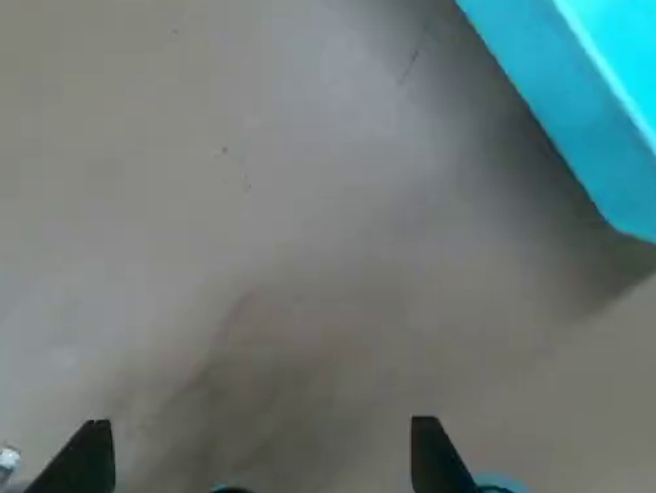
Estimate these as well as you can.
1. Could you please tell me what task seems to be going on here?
Unclear; the open gripper is over a mostly bare surface.
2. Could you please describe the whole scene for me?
The view looks down on a plain, pale greyish-beige surface with a few faint marks and soft shadows. Part of a bright blue, box-like object comes in at the top right corner. Two dark gripper fingers show along the bottom edge, and a small whitish object is partly visible at the bottom left.
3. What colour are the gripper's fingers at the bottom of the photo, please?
Black.
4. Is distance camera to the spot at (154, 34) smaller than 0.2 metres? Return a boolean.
False
